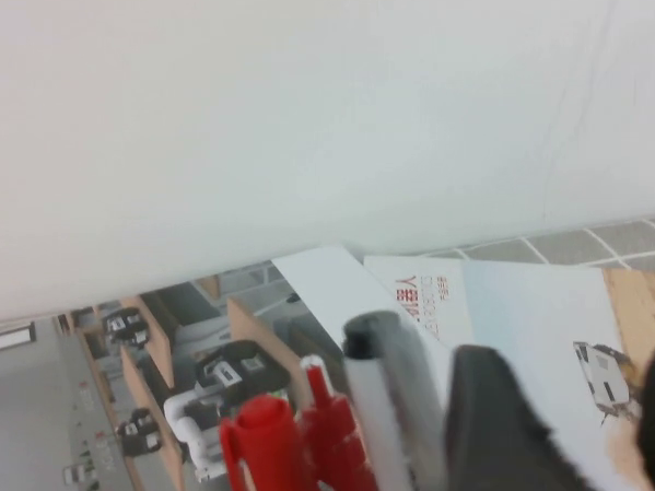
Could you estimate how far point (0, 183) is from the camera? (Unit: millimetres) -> 355 mm
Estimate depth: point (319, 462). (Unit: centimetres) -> 15.7 cm
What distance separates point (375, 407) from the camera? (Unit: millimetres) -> 155 mm
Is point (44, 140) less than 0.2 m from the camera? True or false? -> False
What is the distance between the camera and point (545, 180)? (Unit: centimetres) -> 46.4 cm
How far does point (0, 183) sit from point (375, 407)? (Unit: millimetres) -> 282 mm
